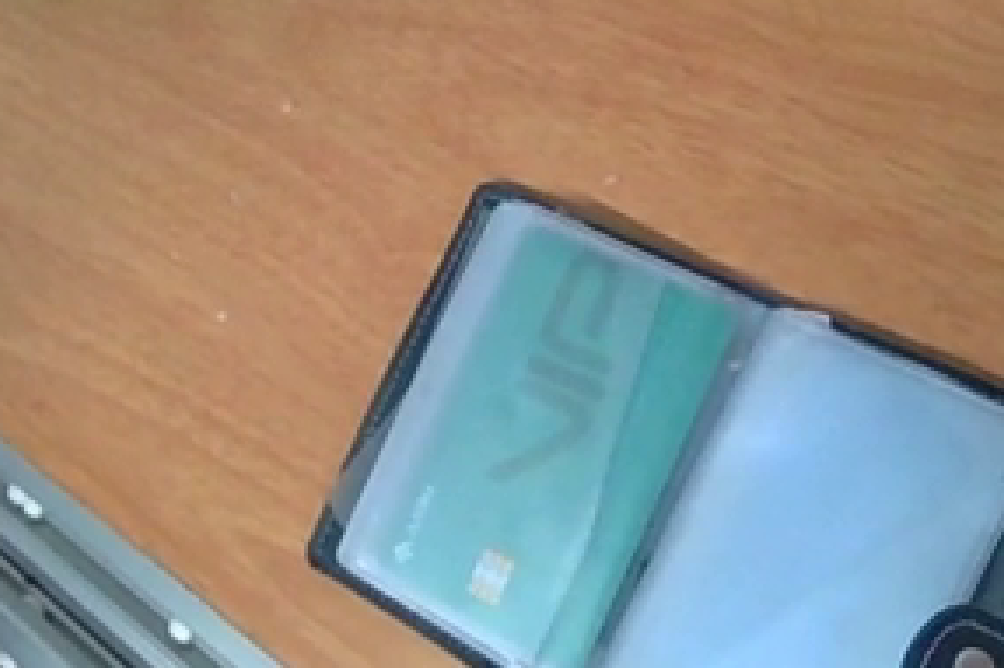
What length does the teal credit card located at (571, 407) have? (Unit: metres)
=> 0.090 m.
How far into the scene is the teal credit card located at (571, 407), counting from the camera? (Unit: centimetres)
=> 30.4 cm.
